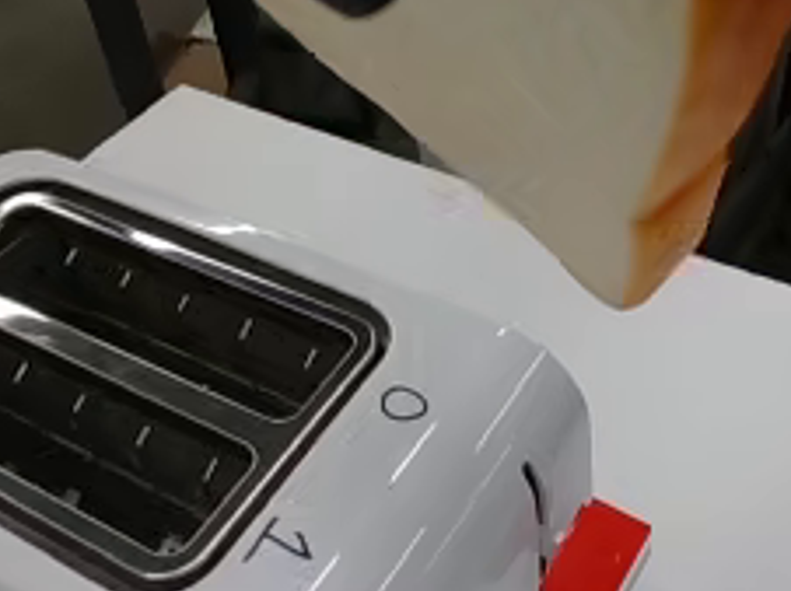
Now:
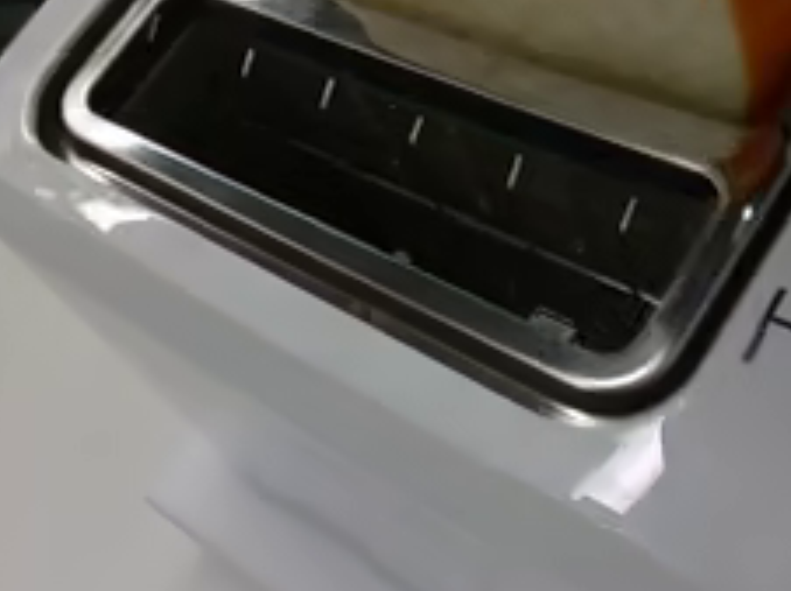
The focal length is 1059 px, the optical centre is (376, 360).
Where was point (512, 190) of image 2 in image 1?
[141, 448]
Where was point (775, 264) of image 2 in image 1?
[275, 502]
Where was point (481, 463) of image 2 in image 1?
out of view
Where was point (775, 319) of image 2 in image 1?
[267, 536]
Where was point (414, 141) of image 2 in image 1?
[77, 410]
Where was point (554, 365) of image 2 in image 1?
[135, 564]
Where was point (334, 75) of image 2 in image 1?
[27, 360]
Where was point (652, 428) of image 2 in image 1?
out of view
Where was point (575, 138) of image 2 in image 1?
[176, 417]
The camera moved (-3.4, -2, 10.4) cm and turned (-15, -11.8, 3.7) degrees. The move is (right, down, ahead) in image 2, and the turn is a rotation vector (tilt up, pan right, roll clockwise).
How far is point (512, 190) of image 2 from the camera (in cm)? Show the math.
In image 1: (141, 448)
Lens distortion: small
Corrected for the turn = (141, 448) rotated by (15, 11.8, -3.7) degrees = (360, 177)
Parallax in x = 360 - 512 = -152 px
Pixels from centre = 360 - 376 = -16 px
Depth = (focal length · move right - pixels from centre · move ahead) / parallax = (1059 · (-3.4) - (-16) · 10.4) / (-152) = (-3600.6 - (-166.4)) / (-152) = -3434.2 / (-152) = 22.6 cm
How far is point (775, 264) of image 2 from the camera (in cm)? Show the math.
In image 1: (275, 502)
Lens distortion: small
Corrected for the turn = (275, 502) rotated by (15, 11.8, -3.7) degrees = (495, 221)
Parallax in x = 495 - 775 = -280 px
Pixels from centre = 495 - 376 = 119 px
Depth = (focal length · move right - pixels from centre · move ahead) / parallax = (1059 · (-3.4) - 119 · 10.4) / (-280) = (-3600.6 - 1237.6) / (-280) = -4838.2 / (-280) = 17.3 cm
